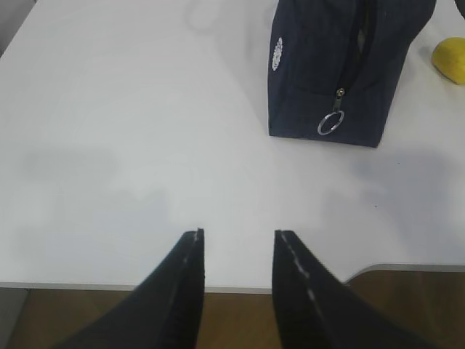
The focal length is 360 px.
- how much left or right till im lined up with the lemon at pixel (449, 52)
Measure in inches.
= right by 8.8
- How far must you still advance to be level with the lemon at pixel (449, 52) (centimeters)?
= 29.9
